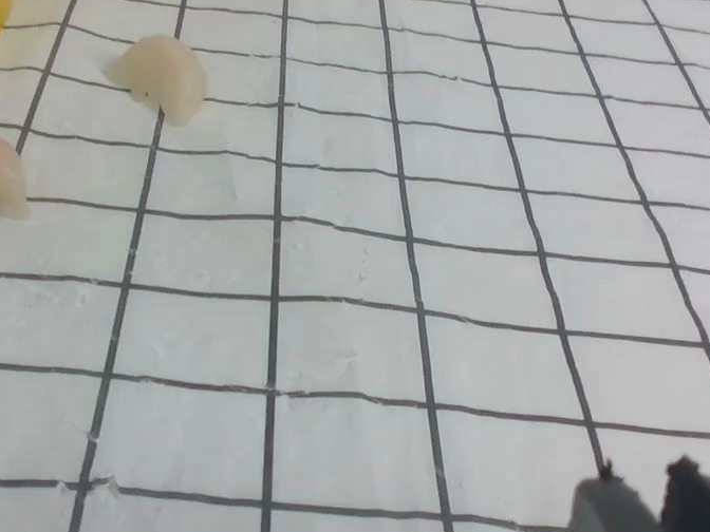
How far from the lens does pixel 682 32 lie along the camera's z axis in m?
0.517

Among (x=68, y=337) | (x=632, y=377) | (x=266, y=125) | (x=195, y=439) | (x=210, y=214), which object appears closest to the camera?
(x=195, y=439)

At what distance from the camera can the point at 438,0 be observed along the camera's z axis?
0.506 m

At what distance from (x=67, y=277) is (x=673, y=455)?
0.192 meters

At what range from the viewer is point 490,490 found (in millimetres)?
263

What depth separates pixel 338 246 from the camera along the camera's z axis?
1.103 ft

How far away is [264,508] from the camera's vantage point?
246 millimetres

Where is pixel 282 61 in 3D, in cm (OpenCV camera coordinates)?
(-3.3, -9.1, 43.2)

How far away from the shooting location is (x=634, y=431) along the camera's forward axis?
29.0 cm

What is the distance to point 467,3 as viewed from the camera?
1.663ft

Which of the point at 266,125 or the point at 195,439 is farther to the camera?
the point at 266,125

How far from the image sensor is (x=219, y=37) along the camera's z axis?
0.441m

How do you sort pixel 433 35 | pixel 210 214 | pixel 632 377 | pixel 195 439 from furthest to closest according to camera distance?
pixel 433 35 → pixel 210 214 → pixel 632 377 → pixel 195 439

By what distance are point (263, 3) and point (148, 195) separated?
16.8cm

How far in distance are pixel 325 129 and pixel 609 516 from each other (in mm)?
308

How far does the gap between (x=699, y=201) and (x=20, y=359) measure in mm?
269

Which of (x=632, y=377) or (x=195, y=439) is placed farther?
(x=632, y=377)

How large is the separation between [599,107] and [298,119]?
0.140m

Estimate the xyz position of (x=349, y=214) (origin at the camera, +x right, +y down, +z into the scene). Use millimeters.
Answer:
(-2, -19, 351)

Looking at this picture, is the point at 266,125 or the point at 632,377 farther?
the point at 266,125

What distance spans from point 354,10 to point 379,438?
0.275 metres

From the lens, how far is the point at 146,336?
28.7 centimetres

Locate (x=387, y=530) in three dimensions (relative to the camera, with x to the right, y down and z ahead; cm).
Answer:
(0.8, 6.9, 24.7)
